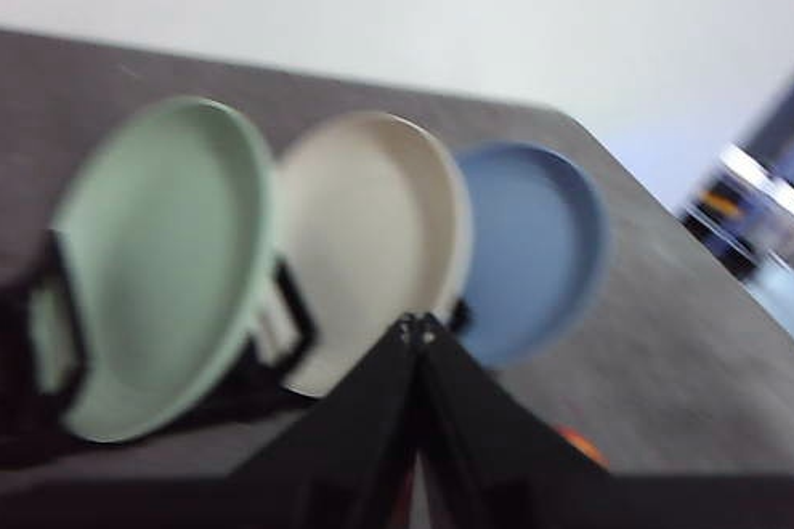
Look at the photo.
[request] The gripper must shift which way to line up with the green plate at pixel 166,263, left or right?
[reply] left
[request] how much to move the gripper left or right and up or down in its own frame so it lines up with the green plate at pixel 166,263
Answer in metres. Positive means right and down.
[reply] (-0.151, 0.123)
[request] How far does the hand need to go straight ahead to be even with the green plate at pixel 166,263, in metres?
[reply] 0.283
